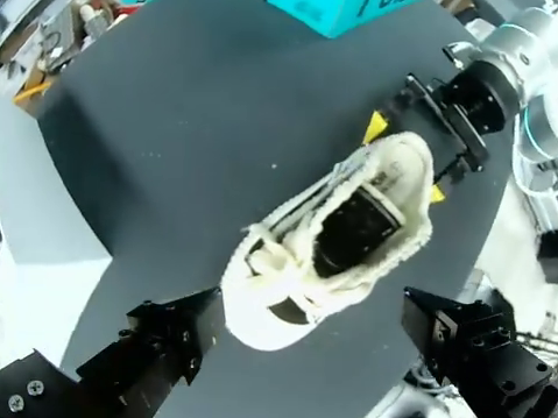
How far back from the lens is the shoe near column 329, row 241?
19cm
